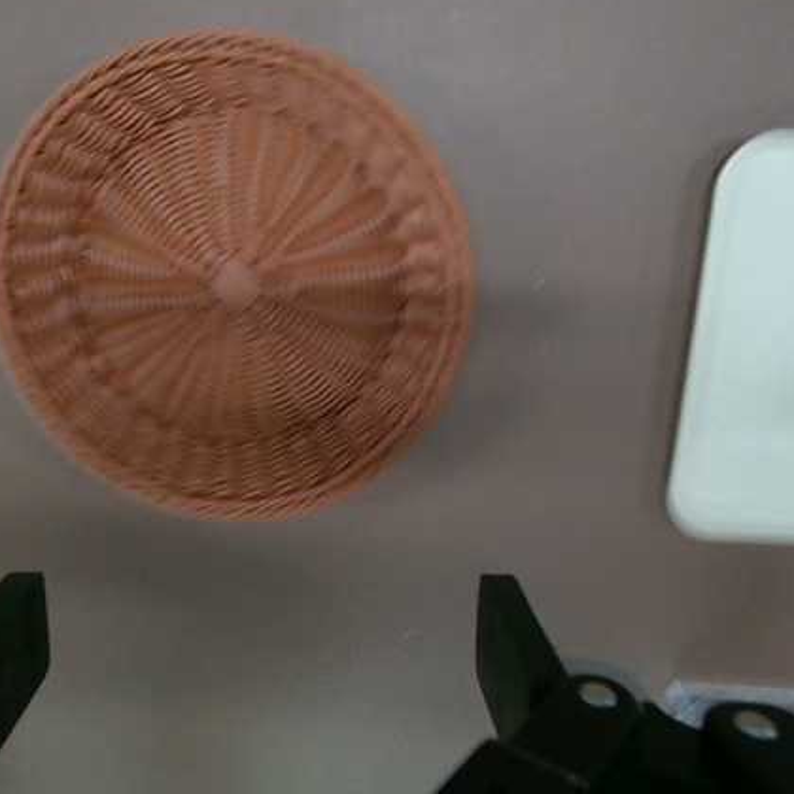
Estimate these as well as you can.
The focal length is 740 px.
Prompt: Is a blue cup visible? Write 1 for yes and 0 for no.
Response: 0

Prompt: Where in the image can you see any tray? Not visible? Then just say "null".
Response: (791, 341)

Prompt: How long is a straight line from the fingertips to the basket at pixel (227, 273)? Not visible? Then just say "null".
Response: 33.2 centimetres

